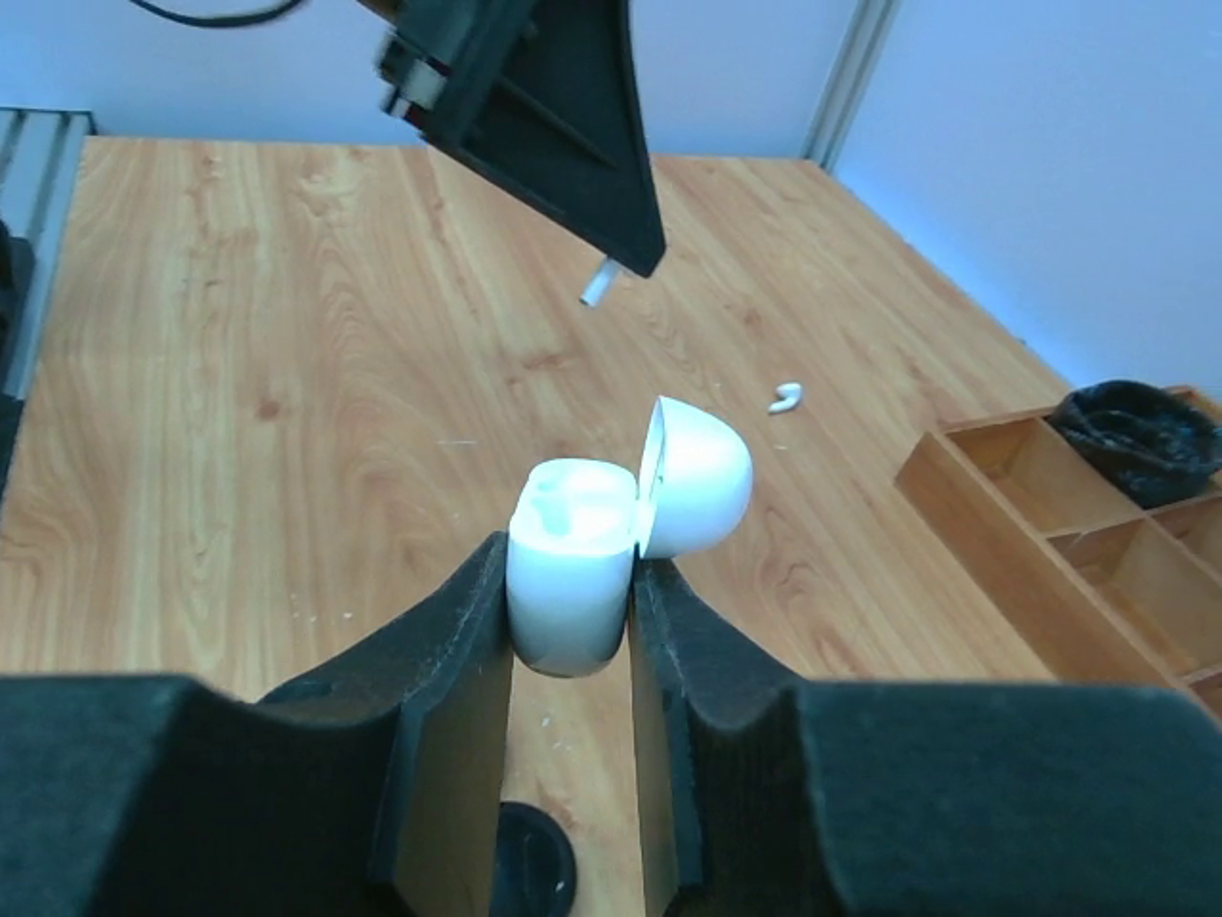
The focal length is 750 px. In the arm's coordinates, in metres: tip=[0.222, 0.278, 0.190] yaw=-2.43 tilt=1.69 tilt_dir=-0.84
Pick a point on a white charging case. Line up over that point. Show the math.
White charging case: at (583, 520)
Going straight down, the gripper lands at: (573, 551)
Offset right in the picture ≈ -0.002 m
Offset up in the picture ≈ -0.016 m (measured parallel to the ground, though from here the point appears above the landing spot)
Picture right, in the arm's axes = (cos(yaw), sin(yaw)) = (cos(-2.43), sin(-2.43)) = (-0.757, -0.653)
Picture up, in the arm's axes = (-sin(yaw), cos(yaw)) = (0.653, -0.757)
Move = offset right × picture right + offset up × picture up = -0.002 × (-0.757, -0.653) + (-0.016) × (0.653, -0.757) = (-0.009, 0.013) m
Target = tip + move = (0.222, 0.278) + (-0.009, 0.013) = (0.213, 0.291) m
Length of the move = √((-0.009)² + 0.013²) = 0.016 m
Lined up before the move (within 0.02 m)? 0.016 < 0.02, so yes
